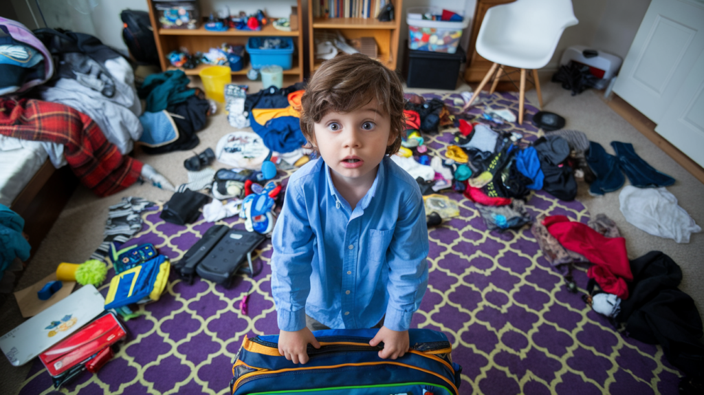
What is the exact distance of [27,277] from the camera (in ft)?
5.35

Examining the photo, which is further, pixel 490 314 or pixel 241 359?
pixel 490 314

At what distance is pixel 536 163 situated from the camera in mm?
2279

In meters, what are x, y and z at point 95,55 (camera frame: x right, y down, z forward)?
(-1.61, -0.89, 2.36)

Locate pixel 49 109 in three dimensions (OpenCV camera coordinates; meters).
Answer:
(-1.49, -0.43, 1.85)

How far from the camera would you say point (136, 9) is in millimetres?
2975

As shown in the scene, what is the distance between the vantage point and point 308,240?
0.81 meters

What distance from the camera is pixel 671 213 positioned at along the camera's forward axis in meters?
2.07

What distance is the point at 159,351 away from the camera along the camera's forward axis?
4.64ft

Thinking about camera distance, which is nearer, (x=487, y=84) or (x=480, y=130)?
(x=480, y=130)

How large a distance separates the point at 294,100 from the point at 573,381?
2240mm

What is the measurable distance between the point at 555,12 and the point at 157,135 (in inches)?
115

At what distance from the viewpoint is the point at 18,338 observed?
1391mm

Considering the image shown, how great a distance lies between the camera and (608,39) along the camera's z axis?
11.1 feet

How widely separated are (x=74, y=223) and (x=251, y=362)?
64.2 inches

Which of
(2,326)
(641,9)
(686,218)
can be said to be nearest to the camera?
(2,326)

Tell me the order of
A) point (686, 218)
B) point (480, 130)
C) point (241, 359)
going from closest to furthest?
point (241, 359), point (686, 218), point (480, 130)

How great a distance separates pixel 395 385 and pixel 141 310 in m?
1.22

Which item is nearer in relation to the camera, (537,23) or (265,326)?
(265,326)

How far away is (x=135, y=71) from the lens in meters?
2.96

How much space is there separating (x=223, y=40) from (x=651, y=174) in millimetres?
3347

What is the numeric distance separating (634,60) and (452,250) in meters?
2.32

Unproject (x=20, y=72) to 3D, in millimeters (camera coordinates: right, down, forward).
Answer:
(-1617, -608, 1832)
